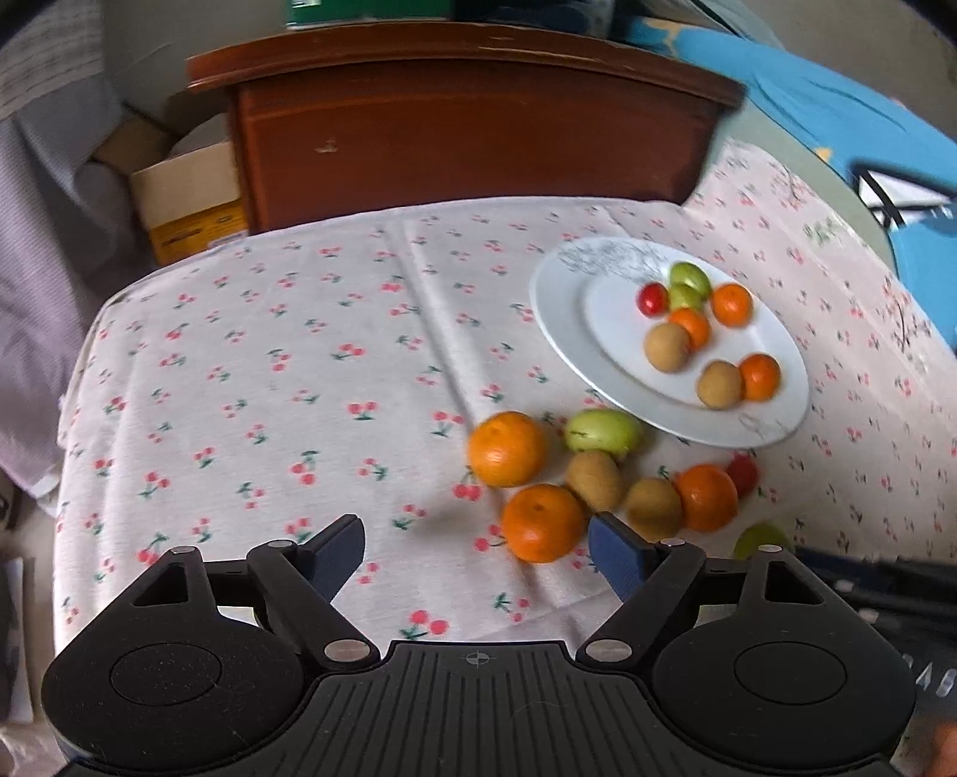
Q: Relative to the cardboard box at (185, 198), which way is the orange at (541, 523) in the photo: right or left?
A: right
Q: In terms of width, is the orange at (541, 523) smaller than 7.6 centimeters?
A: yes
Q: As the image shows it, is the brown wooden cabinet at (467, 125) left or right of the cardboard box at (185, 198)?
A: right
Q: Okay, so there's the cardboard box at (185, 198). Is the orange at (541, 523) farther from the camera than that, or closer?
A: closer
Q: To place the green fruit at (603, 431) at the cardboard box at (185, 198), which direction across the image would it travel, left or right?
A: left
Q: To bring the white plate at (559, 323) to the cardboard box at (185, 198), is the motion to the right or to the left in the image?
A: left
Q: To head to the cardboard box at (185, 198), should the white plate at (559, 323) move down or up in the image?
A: up
